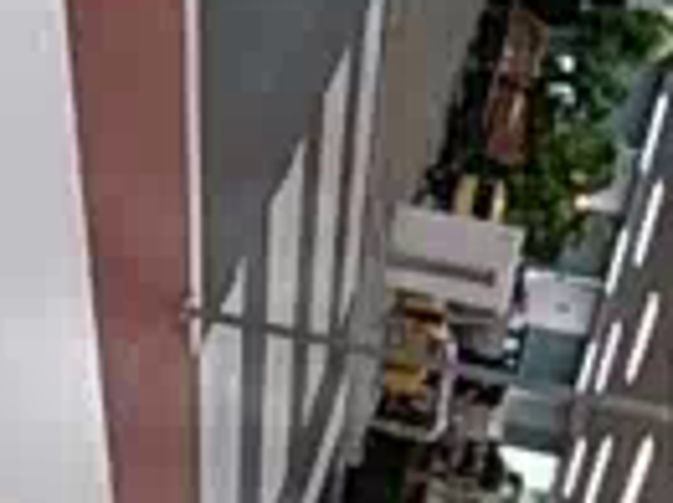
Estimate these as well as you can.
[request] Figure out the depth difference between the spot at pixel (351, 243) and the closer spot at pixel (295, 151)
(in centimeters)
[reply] 208
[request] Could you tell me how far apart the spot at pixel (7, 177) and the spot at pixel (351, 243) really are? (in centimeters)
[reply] 686
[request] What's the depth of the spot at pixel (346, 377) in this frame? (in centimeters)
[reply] 848
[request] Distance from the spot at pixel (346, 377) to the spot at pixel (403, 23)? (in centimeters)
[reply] 264
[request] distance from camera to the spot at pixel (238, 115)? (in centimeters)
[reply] 399
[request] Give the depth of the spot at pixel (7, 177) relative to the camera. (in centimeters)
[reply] 38
